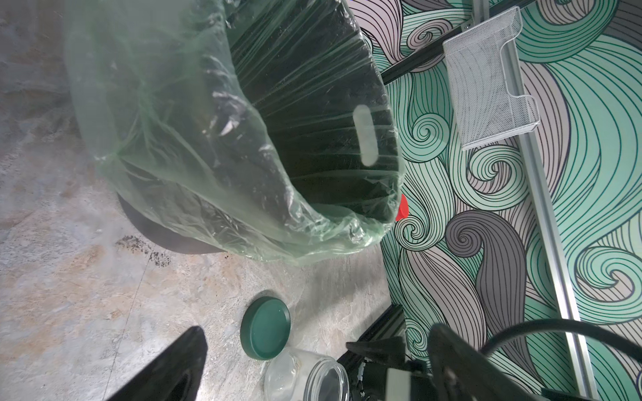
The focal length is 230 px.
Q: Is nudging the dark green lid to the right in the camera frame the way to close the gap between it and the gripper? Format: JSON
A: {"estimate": "yes"}
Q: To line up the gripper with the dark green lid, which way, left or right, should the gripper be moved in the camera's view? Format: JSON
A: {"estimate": "left"}
